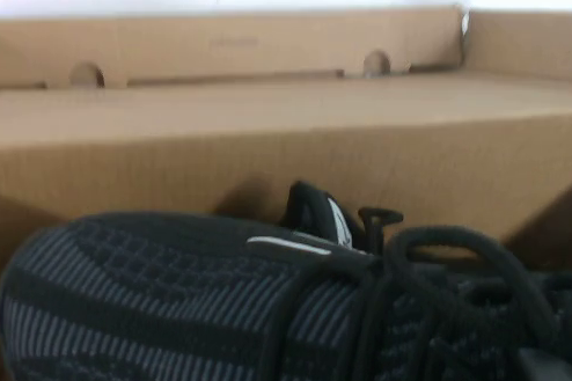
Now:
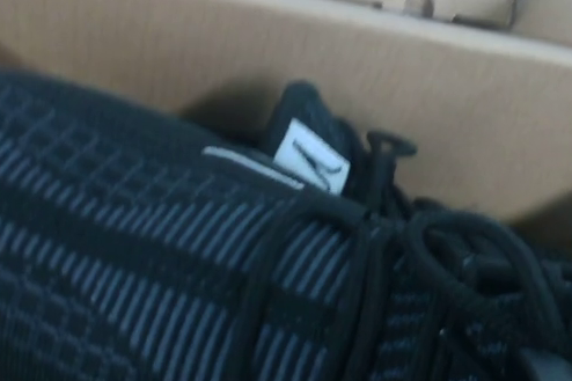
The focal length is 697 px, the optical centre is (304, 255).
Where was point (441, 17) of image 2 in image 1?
[398, 71]
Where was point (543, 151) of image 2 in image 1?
[508, 186]
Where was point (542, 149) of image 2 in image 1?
[507, 185]
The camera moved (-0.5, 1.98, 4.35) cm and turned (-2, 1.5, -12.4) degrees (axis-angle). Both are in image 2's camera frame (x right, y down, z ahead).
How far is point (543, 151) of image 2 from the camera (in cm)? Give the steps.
Same point in image 1: (508, 186)
Lens distortion: small
Without the rotation = (508, 186) rotated by (2, -1.5, 12.4) degrees = (502, 205)
Parallax in y = 205 - 151 = 54 px
Pixels from centre = 205 - 255 = -50 px
Depth = (focal length * move down - pixels from centre * move ahead) / parallax = (697 * 1.98 - (-50) * 4.35) / 54 = (1380.06 - (-217.5)) / 54 = 1597.56 / 54 = 29.6 cm
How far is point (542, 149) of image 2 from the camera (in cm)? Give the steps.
Same point in image 1: (507, 185)
Lens distortion: small
Without the rotation = (507, 185) rotated by (2, -1.5, 12.4) degrees = (501, 204)
Parallax in y = 204 - 149 = 55 px
Pixels from centre = 204 - 255 = -51 px
Depth = (focal length * move down - pixels from centre * move ahead) / parallax = (697 * 1.98 - (-51) * 4.35) / 55 = (1380.06 - (-221.85)) / 55 = 1601.91 / 55 = 29.1 cm
